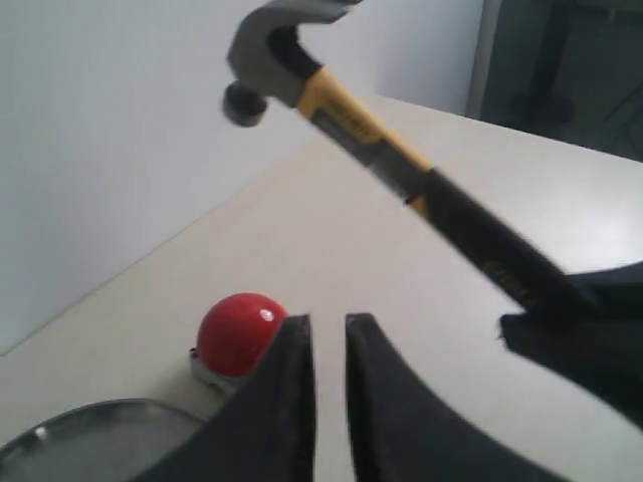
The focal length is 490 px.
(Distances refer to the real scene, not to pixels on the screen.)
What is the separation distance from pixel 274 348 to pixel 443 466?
0.145 ft

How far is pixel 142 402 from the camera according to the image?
43.7 cm

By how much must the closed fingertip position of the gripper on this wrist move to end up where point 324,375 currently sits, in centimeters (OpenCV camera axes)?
(0.2, 11.7, 35.1)

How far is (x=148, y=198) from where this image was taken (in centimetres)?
58.5

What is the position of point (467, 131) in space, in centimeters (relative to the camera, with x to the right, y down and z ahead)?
(25.2, -14.9, 84.4)

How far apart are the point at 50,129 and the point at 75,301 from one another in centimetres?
20.0

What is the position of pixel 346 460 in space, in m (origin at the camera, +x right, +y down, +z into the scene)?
(0.021, 0.197, 0.407)

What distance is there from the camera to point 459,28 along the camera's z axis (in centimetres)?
116.4

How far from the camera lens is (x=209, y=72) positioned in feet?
1.940

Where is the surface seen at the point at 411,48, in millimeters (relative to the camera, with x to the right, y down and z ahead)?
(184, -342, 998)

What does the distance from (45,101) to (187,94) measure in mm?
162

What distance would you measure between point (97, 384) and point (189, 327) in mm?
97

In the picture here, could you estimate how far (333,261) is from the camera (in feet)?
1.955

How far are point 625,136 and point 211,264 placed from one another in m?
2.011

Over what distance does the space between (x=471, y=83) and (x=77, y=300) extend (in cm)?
115.4

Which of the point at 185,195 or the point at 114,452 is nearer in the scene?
the point at 114,452

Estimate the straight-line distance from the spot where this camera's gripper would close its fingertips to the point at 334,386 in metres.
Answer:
0.363

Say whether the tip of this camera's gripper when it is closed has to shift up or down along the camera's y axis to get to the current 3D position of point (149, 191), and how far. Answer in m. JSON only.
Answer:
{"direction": "up", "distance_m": 0.064}

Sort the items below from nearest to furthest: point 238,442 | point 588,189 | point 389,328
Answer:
point 238,442
point 389,328
point 588,189

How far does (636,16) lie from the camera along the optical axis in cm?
245.8

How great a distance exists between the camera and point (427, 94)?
115.6cm

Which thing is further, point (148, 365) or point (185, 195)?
point (185, 195)

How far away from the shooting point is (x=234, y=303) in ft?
1.465

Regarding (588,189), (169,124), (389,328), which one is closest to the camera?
(389,328)

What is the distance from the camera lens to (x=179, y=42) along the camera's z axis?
0.541m

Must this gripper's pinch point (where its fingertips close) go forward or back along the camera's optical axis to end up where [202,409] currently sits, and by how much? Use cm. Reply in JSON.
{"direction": "forward", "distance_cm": 32.6}
